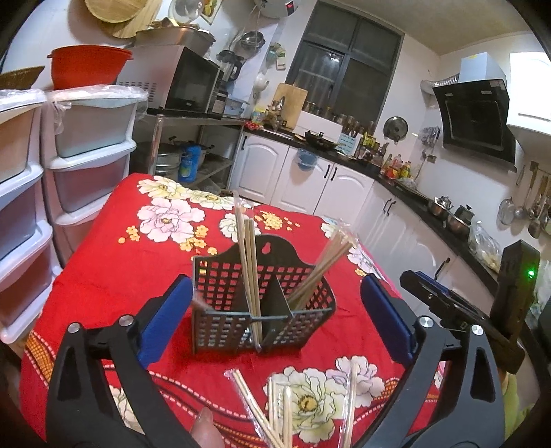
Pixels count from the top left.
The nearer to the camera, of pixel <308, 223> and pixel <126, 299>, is pixel <126, 299>.
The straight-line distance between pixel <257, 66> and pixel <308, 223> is 177.1 cm.
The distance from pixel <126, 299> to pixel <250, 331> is 19.8 cm.
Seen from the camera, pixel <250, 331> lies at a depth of 23.6 cm.
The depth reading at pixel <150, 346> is 6.1 cm.
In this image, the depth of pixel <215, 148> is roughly 173.9 cm.
